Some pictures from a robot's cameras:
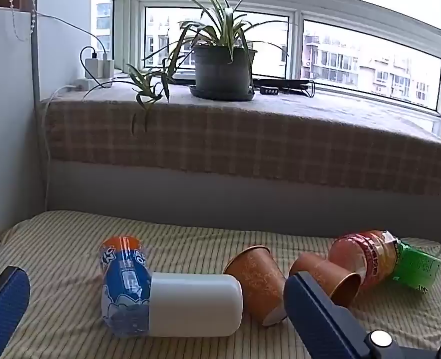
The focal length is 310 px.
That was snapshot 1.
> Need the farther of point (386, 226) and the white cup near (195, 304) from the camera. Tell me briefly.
Point (386, 226) lies farther out.
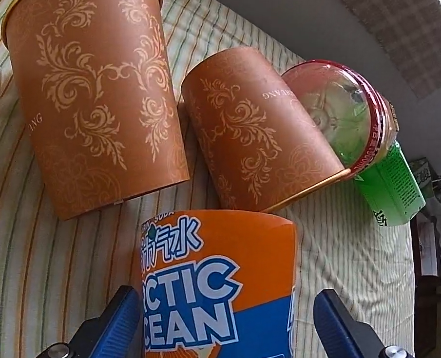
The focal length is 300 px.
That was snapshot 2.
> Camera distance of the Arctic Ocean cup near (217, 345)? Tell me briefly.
That's 3.2 inches.
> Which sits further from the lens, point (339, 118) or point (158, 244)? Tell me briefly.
Point (339, 118), I'd say.
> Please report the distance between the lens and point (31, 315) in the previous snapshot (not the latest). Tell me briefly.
About 11.4 inches from the camera.
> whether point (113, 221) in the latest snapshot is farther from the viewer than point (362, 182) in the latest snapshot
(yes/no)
No
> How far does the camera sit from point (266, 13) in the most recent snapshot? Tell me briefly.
14.0 inches, roughly.
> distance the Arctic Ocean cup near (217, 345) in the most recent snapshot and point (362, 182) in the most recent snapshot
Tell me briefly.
They're about 9.2 inches apart.
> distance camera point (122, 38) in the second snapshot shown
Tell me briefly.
Around 3.4 inches.
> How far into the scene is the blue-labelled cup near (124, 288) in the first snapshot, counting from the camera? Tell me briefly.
Its depth is about 11.4 inches.
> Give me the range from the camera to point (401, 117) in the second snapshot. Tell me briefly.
The depth is 21.2 inches.
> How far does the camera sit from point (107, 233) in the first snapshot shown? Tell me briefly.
Approximately 18.8 inches.
